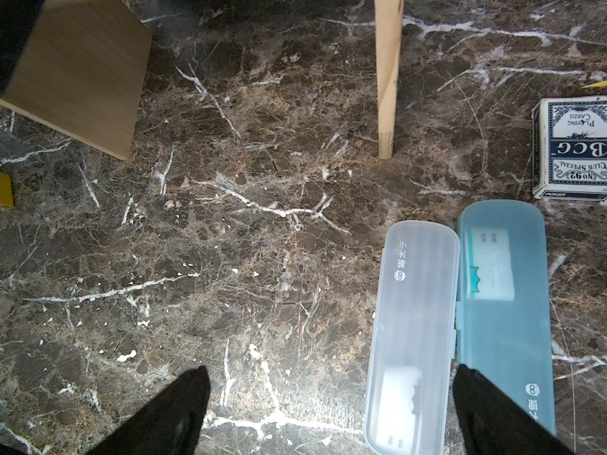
Q: hand left of the blue case @ <507, 295>? (yes/no)
A: Yes
Q: In this photo, which way must the blue case @ <507, 295> travel vertically to reach the playing-card box @ <578, 150>: up or down?
A: Up
Q: In the camera image, which side of the playing-card box @ <578, 150> is the gripper on: left or right?
A: Left
Q: Does 31 cm of forward motion undershoot the playing-card box @ <578, 150>, in terms of where the gripper's fingertips end up? (yes/no)
A: No
